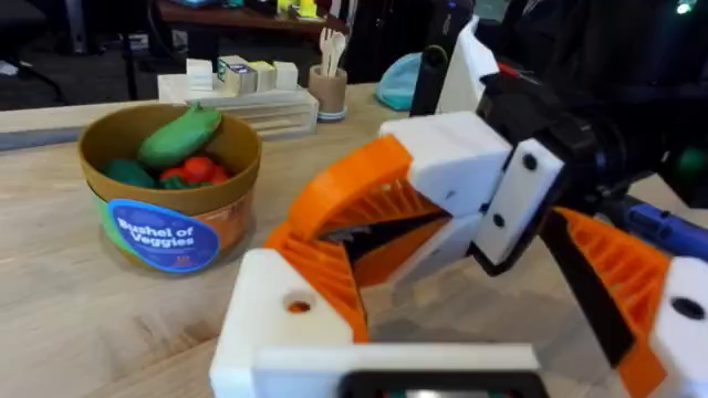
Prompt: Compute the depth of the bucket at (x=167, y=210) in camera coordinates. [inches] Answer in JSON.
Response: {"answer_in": 11.4}

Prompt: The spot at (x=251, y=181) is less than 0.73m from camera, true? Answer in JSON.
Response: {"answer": true}

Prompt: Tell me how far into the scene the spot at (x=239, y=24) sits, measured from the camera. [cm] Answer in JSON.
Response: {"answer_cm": 138.3}

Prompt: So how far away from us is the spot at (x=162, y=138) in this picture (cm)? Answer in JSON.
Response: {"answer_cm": 36.2}

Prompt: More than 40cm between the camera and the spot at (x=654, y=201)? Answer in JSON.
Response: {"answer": true}

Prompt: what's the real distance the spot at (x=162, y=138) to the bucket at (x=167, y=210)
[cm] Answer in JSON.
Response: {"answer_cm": 10.4}

